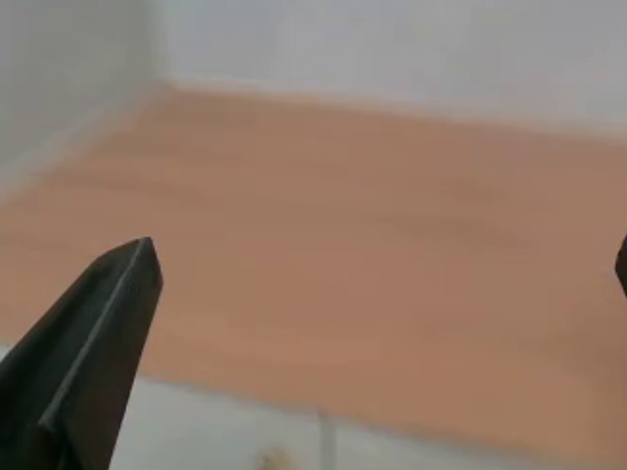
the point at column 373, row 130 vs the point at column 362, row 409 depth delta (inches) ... 15.8
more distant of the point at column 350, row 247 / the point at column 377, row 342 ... point at column 350, row 247
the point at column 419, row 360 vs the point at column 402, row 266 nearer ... point at column 419, row 360
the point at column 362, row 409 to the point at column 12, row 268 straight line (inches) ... 13.3
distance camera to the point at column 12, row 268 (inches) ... 21.6
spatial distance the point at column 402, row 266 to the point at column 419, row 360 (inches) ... 4.7
